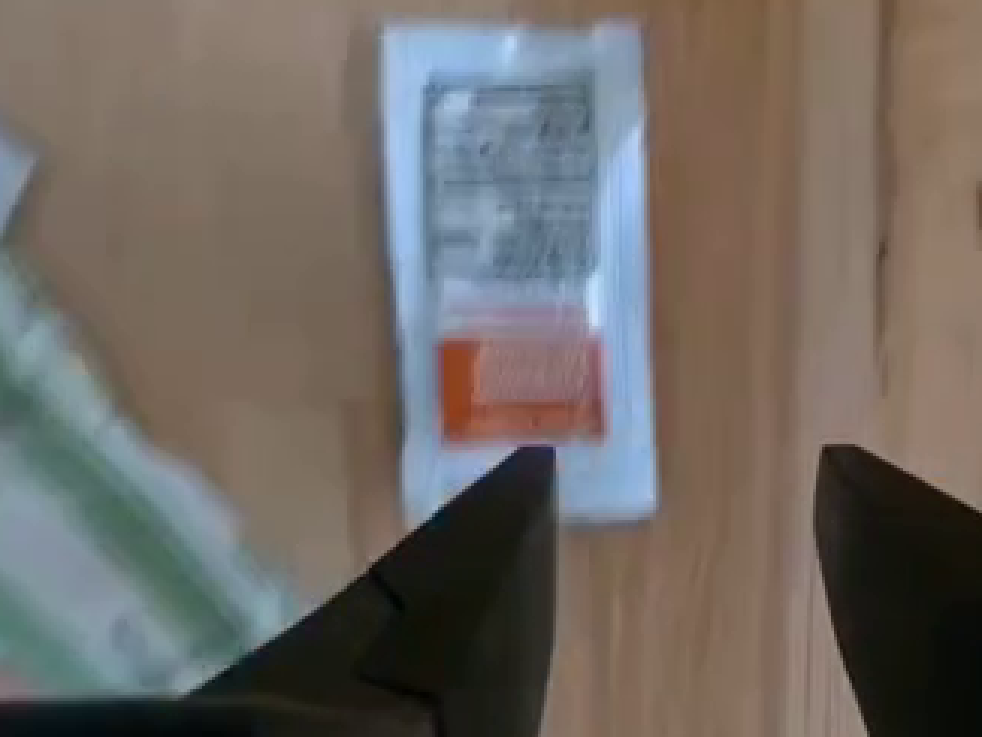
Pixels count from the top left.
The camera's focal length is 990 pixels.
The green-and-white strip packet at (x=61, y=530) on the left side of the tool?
Yep.
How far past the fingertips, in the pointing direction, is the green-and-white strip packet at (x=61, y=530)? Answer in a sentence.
The green-and-white strip packet at (x=61, y=530) lies ahead of the gripper tips, along the gripper axis, by 16 millimetres.
